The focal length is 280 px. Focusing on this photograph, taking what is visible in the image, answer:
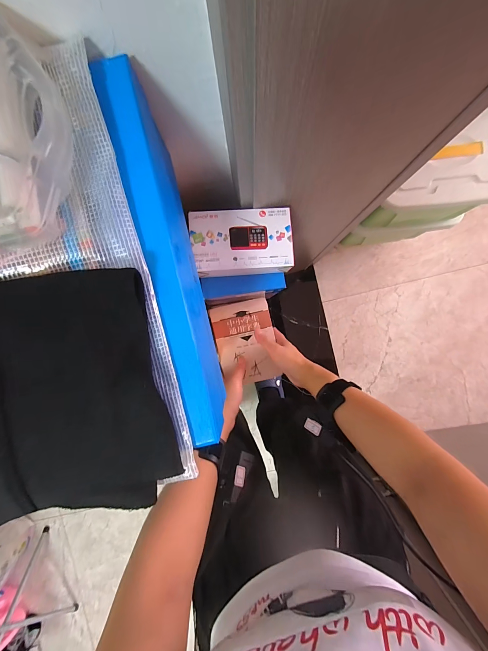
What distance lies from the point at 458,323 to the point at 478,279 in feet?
0.686

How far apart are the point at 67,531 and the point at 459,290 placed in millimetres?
2022

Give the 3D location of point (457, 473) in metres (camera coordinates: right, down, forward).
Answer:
(0.198, 0.136, 0.258)

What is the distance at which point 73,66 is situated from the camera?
0.187m

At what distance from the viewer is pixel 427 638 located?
169mm

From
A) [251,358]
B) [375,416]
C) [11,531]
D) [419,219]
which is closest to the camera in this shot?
[375,416]

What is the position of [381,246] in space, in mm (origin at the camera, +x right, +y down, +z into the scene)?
(577, -332, 1173)

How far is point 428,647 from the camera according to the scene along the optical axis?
16.3cm

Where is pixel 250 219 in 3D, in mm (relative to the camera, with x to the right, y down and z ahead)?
(9, -149, 392)

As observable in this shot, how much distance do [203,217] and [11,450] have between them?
0.321 metres

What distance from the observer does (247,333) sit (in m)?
0.520

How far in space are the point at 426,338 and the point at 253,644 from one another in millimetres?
1277

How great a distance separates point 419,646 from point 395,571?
218 millimetres

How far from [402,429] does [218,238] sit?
32.5 centimetres

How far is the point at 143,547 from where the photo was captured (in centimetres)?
27.0

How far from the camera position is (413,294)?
118.5cm

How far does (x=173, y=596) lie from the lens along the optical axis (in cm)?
25.3

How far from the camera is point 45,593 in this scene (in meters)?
1.311

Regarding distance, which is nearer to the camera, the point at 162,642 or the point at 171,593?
the point at 162,642

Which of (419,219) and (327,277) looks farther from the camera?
(327,277)

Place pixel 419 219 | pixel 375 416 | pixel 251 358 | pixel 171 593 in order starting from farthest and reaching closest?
pixel 419 219 > pixel 251 358 > pixel 375 416 > pixel 171 593

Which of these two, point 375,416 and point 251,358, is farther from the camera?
point 251,358

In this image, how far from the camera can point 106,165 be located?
195 millimetres
